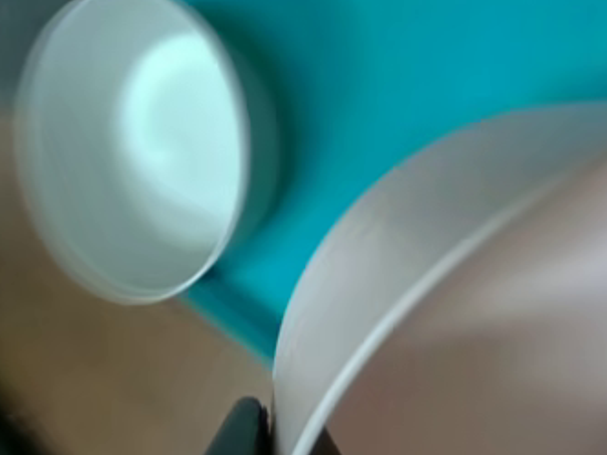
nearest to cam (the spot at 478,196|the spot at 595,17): The spot at 478,196.
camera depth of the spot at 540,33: 189 millimetres.
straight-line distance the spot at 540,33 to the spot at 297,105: 91 millimetres.
